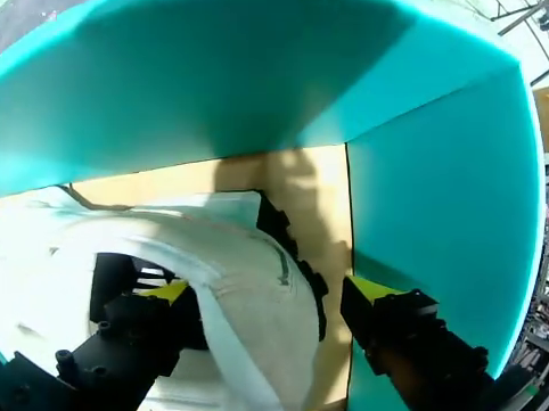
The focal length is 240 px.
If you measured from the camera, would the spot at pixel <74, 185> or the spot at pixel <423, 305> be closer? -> spot at pixel <423, 305>
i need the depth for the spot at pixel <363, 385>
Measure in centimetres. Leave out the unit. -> 15.4
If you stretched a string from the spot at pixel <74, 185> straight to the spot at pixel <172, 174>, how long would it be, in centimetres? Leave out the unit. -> 8.6
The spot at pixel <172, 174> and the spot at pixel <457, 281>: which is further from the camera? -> spot at pixel <172, 174>
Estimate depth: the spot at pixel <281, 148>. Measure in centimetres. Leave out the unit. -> 14.5
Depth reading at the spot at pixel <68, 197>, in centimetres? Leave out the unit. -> 13.3
